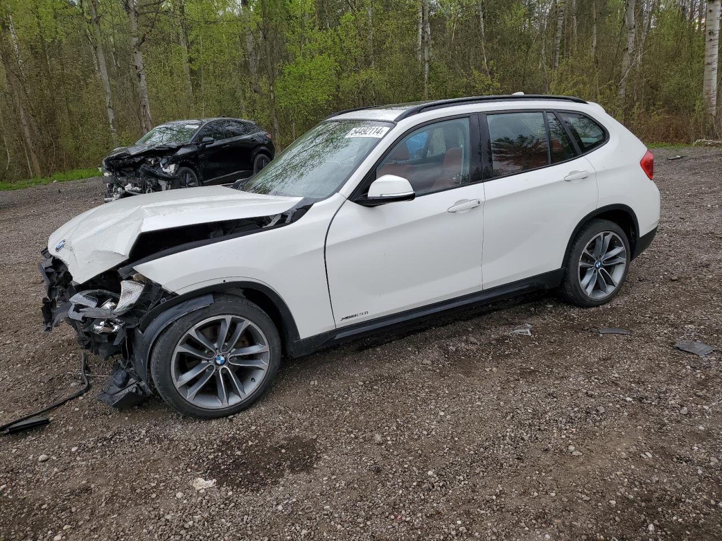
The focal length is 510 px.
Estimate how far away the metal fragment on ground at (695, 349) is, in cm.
387.1
